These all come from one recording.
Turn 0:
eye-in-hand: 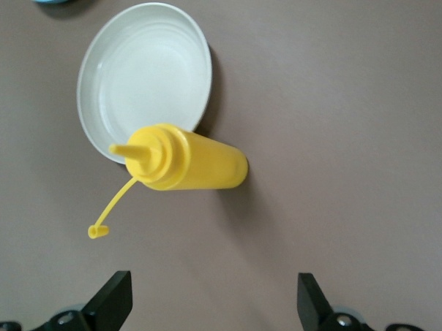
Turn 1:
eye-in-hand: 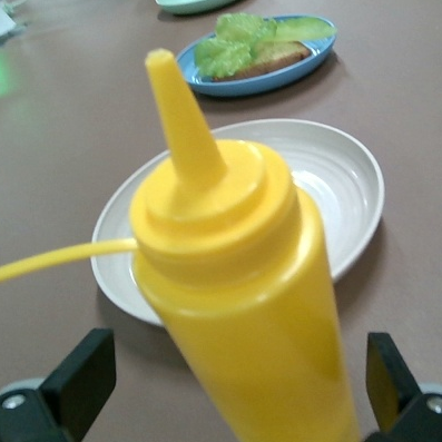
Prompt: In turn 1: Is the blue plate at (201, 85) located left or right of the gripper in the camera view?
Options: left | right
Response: left

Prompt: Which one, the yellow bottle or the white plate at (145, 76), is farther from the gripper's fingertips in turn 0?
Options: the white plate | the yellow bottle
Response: the white plate

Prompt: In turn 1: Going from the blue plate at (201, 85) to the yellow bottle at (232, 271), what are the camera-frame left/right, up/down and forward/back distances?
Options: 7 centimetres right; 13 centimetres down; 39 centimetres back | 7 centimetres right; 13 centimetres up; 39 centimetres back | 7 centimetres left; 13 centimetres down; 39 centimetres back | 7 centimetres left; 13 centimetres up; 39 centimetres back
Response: 7 centimetres right; 13 centimetres down; 39 centimetres back

